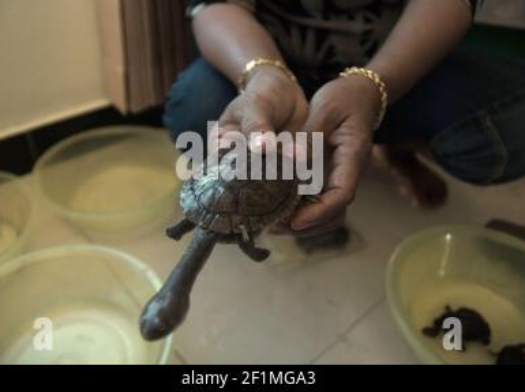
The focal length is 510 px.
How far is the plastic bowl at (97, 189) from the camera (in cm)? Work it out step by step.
Edge pixels: (36, 182), (179, 182)
True span ≈ 33.9 cm
Span in the image = 179 - 36 = 143 px
Depth = focal length * true span / span in the image = 510 * 33.9 / 143 = 120.9 cm
